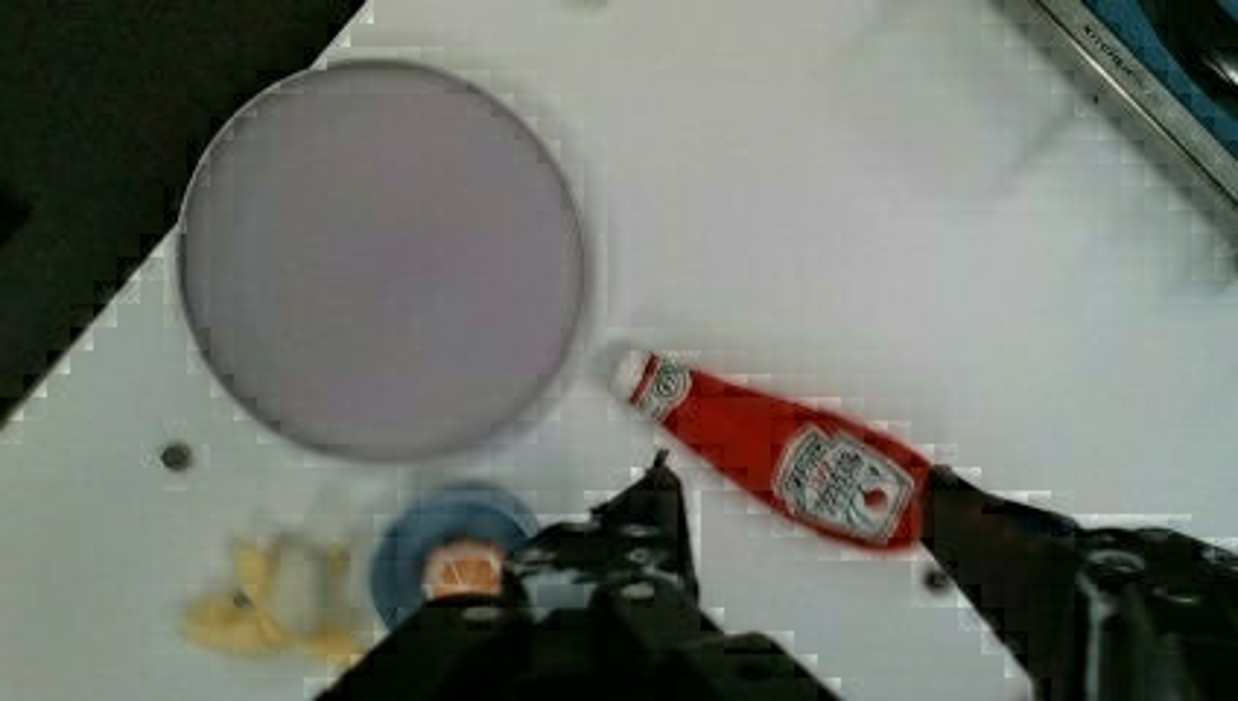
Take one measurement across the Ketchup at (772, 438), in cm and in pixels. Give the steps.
True size: about 5.8 cm
Edge pixels: (751, 493), (788, 401)
Apparent size = sqrt((788 - 751)^2 + (493 - 401)^2) = 99 px
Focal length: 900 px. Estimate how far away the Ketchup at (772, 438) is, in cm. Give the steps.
Depth = focal length * true size / apparent size = 900 * 5.8 / 99 = 52.7 cm
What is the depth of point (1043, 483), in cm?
54.5
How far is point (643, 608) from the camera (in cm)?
10.6
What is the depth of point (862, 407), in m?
0.54
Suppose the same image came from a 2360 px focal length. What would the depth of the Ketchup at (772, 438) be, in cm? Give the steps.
Depth = focal length * true size / apparent size = 2360 * 5.8 / 99 = 138.3 cm
